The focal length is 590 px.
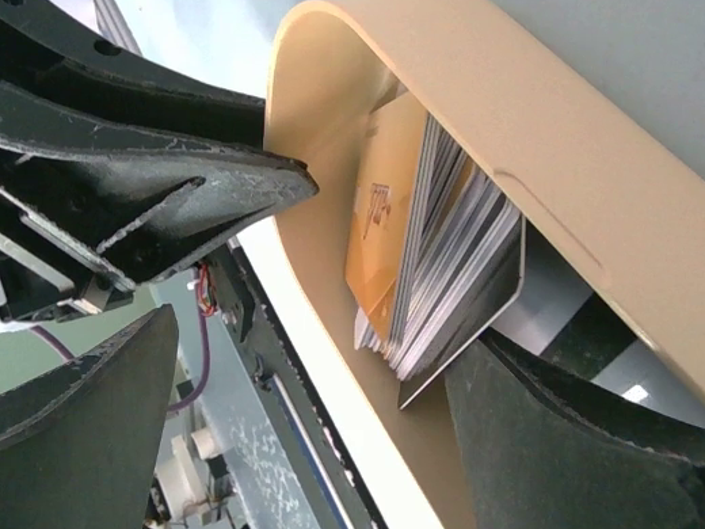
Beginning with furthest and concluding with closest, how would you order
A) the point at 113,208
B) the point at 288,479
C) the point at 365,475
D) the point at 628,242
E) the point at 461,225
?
the point at 288,479 > the point at 365,475 > the point at 113,208 > the point at 461,225 > the point at 628,242

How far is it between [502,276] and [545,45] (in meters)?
0.056

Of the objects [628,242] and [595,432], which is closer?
[595,432]

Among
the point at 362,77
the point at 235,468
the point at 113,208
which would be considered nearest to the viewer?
the point at 362,77

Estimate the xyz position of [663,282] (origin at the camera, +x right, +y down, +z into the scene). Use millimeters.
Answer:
(48, 3, 94)

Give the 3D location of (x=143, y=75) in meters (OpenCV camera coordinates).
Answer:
(-0.070, -0.063, 0.189)

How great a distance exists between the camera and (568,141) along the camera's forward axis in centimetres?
11.0

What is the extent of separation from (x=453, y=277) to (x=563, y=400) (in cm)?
4.7

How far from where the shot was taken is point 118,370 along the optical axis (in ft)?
0.330

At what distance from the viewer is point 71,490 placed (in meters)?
0.081

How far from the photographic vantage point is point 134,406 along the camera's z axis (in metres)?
0.109

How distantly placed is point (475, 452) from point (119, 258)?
139 millimetres

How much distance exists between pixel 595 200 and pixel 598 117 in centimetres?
2.5

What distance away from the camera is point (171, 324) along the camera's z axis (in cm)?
13.6

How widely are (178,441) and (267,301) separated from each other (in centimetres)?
79.4

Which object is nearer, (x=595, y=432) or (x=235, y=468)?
(x=595, y=432)

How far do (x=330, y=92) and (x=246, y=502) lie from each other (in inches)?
28.15

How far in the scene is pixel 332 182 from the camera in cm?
19.6

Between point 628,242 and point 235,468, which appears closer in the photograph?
point 628,242

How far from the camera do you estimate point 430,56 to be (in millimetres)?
119

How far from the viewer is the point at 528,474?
0.094 metres

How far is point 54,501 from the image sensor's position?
7.6 centimetres

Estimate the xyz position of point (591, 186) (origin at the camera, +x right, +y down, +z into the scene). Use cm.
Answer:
(4.1, -1.4, 10.3)
